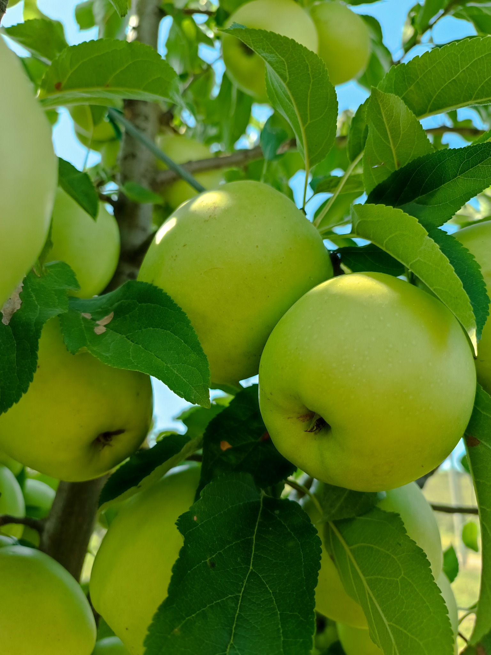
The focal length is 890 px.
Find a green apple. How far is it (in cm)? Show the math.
Pixel: (367, 383)
Edge pixels: (283, 454), (450, 312)
Size in the image = sqrt((450 - 283)^2 + (454 - 312)^2) = 219 px
Real size: about 7.2 cm
Depth = focal length * real size / size in the image = 890 * 7.2 / 219 = 29.3 cm
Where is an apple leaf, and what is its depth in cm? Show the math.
Pixel: (141, 336)
Edge pixels: (71, 300), (208, 372)
Size in the image = sqrt((208 - 71)^2 + (372 - 300)^2) = 155 px
Real size: about 5.6 cm
Depth = focal length * real size / size in the image = 890 * 5.6 / 155 = 32.2 cm
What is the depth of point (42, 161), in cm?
21.6
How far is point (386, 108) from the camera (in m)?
0.325
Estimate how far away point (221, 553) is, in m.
0.321
